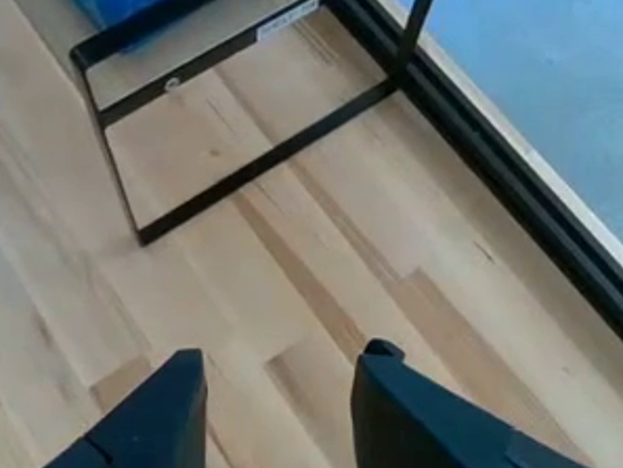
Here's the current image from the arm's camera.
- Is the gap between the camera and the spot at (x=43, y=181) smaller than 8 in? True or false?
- False.
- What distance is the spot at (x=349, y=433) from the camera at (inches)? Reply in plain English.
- From the viewpoint of this photo, the spot at (x=349, y=433) is 15.2 in away.
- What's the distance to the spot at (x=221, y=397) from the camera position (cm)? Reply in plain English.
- The depth of the spot at (x=221, y=397) is 38.4 cm.
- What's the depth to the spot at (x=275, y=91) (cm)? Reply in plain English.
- The estimated depth of the spot at (x=275, y=91) from the camera is 46.3 cm.
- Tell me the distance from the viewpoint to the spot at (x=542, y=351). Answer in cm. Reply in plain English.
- In this image, the depth of the spot at (x=542, y=351) is roughly 42.1 cm.
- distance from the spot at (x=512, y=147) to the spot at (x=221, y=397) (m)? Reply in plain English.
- Taking depth into account, the spot at (x=512, y=147) and the spot at (x=221, y=397) are 0.236 m apart.
